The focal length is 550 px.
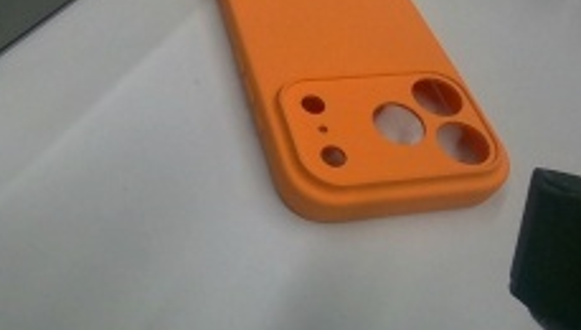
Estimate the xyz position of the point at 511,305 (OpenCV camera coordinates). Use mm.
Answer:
(61, 40, 170)

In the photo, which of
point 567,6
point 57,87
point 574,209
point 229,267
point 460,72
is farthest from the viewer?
point 567,6

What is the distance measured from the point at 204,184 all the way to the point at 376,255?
55 mm

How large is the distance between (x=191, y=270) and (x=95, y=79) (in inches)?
3.09

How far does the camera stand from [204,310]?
0.480ft

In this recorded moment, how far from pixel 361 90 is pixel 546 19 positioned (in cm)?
12.1

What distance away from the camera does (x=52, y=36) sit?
191 mm

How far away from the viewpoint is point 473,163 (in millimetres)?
184

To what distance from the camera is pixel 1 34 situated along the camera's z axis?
0.184m

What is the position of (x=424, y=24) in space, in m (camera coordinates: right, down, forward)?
(0.050, -0.054, 0.220)

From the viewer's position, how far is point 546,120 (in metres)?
0.220

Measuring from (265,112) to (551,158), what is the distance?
10.4 cm

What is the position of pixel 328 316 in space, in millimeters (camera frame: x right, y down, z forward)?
(10, 41, 155)

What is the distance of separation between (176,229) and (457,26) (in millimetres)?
154

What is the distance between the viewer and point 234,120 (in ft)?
0.615

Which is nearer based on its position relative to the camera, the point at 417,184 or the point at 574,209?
the point at 574,209

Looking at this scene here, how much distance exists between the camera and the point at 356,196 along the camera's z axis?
0.164m

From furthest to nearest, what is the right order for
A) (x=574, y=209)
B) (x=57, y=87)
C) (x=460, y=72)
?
(x=460, y=72), (x=57, y=87), (x=574, y=209)

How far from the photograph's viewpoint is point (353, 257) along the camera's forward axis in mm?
167

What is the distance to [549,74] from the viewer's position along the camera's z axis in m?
0.237

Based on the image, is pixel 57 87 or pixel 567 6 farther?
pixel 567 6

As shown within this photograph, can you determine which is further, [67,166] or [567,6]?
[567,6]

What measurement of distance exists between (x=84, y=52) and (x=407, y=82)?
0.372 feet
